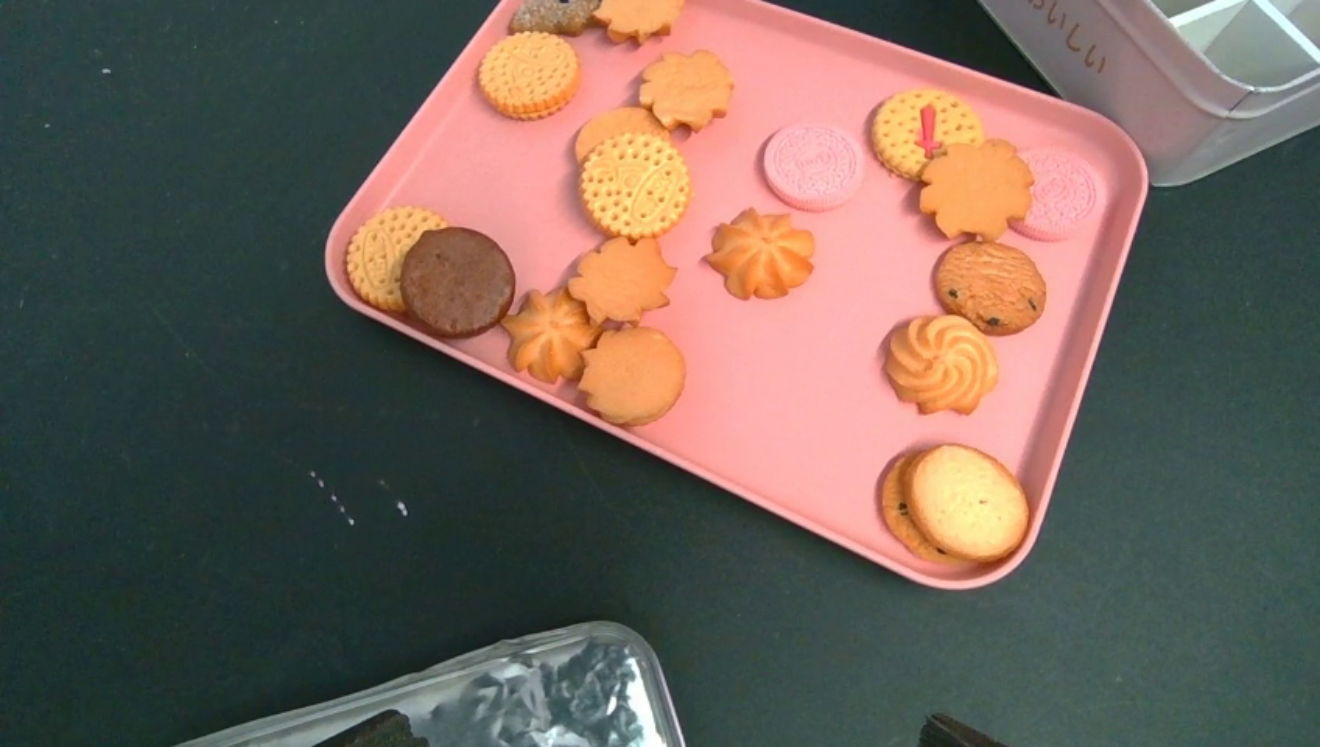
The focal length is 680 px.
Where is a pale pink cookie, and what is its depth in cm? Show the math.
Position in the image: (813, 154)
Edge pixels: (765, 168), (861, 168)
Apparent span = 861 - 765 = 96 px
Physical span: about 4.2 cm
Distance = focal length * physical span / apparent span = 680 * 4.2 / 96 = 29.8 cm
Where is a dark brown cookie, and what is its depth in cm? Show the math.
Position in the image: (455, 280)
Edge pixels: (400, 282), (514, 282)
Apparent span = 514 - 400 = 114 px
Physical span: about 4.3 cm
Distance = focal length * physical span / apparent span = 680 * 4.3 / 114 = 25.6 cm
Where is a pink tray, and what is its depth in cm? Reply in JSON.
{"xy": [789, 424], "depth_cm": 26.1}
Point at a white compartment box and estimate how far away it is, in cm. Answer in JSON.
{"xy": [1194, 69], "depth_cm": 25.1}
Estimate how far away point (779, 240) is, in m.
0.279
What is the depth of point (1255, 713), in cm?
22.1
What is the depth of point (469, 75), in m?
0.324
